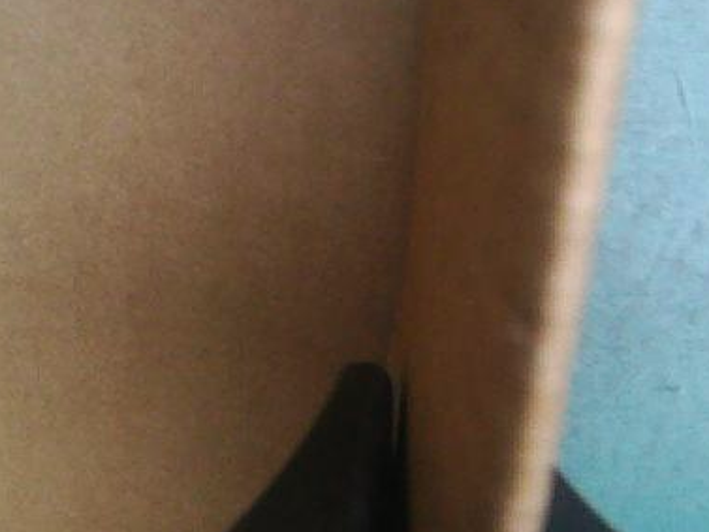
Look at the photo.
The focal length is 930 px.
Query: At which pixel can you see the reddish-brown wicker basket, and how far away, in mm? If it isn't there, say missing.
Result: missing
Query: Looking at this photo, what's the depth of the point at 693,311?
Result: 210 mm.
